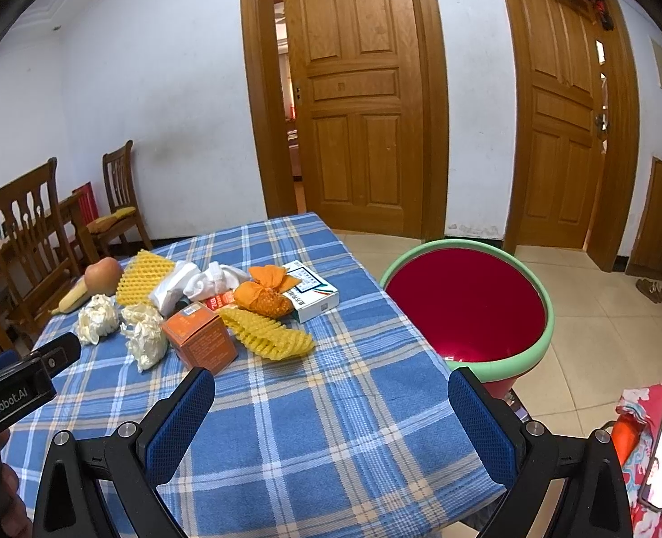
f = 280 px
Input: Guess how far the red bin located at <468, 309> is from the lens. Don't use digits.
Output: eighteen inches
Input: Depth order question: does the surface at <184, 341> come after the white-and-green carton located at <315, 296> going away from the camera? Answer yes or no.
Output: no
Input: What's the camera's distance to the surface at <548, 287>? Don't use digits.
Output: forty-four inches
